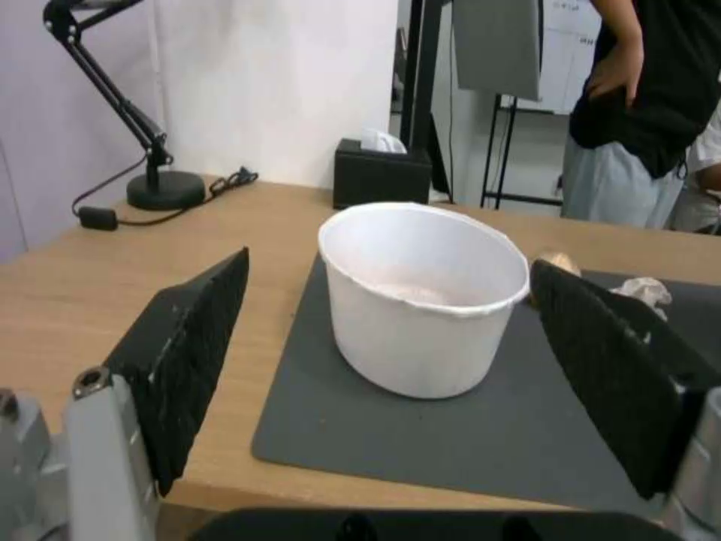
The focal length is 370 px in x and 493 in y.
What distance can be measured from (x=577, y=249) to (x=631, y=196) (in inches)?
22.58

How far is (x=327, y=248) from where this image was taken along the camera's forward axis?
40.6 centimetres

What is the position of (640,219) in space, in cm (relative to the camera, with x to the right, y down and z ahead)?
(87.8, -12.4, 113.4)

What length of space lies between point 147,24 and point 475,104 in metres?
2.75

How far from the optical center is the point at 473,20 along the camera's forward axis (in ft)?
6.16

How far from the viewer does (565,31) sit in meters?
2.56

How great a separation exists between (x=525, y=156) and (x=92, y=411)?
10.953 ft

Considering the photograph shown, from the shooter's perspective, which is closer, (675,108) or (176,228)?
(176,228)

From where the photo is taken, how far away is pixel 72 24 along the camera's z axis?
644mm

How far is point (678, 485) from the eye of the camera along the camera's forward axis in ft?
0.24

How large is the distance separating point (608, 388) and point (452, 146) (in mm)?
3281

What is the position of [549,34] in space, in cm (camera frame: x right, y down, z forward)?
(134.8, -126.4, 257.8)

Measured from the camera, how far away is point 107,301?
0.46 meters

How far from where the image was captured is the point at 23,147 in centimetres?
88.3

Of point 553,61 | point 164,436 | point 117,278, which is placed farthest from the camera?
point 553,61

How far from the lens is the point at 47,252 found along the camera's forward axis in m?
0.54

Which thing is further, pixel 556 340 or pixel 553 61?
pixel 553 61

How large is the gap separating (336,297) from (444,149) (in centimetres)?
301.8

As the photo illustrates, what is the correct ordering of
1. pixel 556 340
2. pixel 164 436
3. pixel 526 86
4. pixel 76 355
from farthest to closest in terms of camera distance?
pixel 526 86 > pixel 76 355 > pixel 556 340 > pixel 164 436

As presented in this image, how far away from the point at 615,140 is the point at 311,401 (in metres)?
1.15

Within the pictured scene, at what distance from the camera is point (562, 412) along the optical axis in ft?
1.19

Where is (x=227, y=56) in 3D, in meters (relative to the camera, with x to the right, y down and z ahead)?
(-0.295, -0.364, 0.823)

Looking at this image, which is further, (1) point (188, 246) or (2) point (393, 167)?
(2) point (393, 167)
